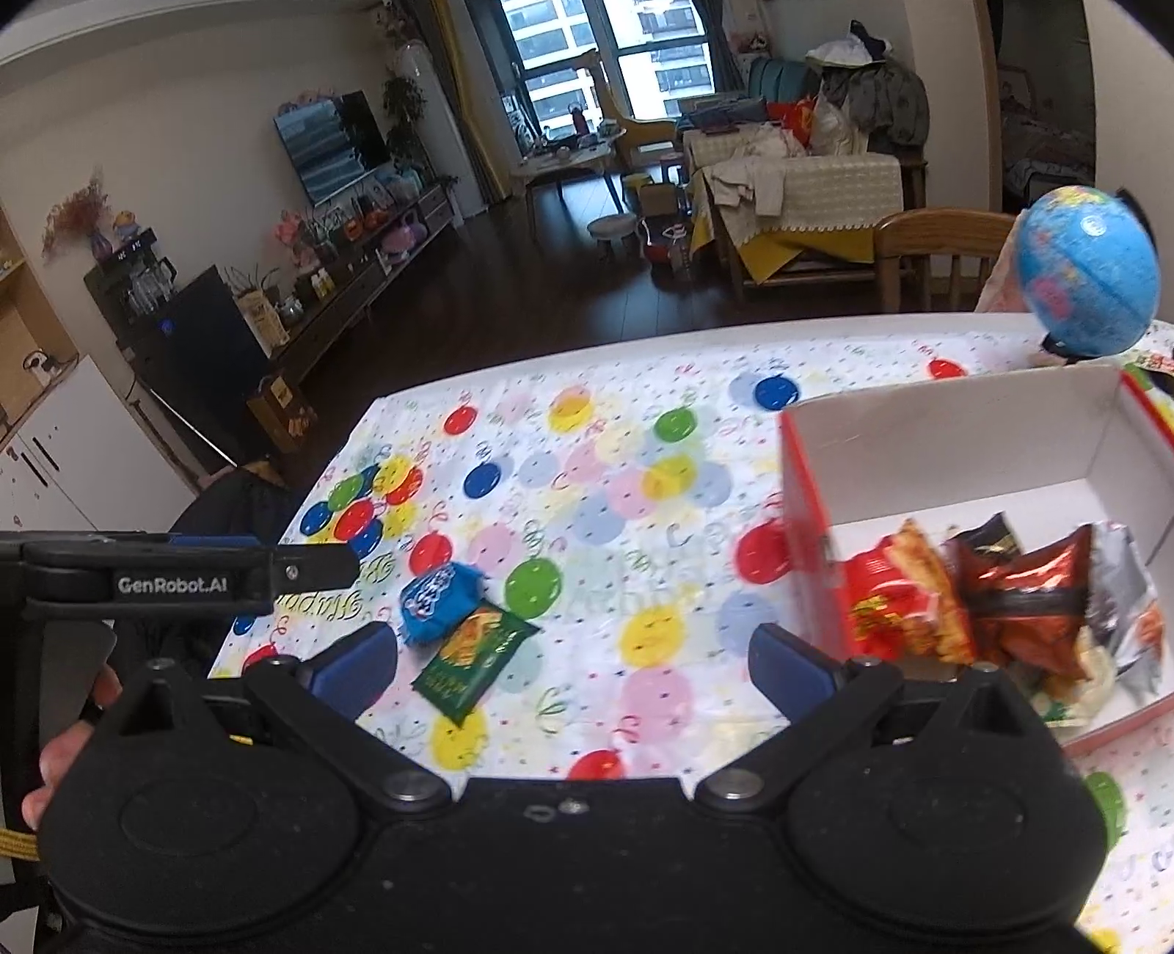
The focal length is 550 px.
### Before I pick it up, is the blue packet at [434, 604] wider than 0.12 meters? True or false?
false

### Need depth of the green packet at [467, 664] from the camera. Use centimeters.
Estimated at 35.3 centimeters.

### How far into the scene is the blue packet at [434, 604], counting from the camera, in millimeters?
About 364 millimeters from the camera.

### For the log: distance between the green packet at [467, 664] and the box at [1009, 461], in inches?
About 16.2 inches apart.

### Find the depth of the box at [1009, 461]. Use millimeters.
The depth is 301 millimeters.

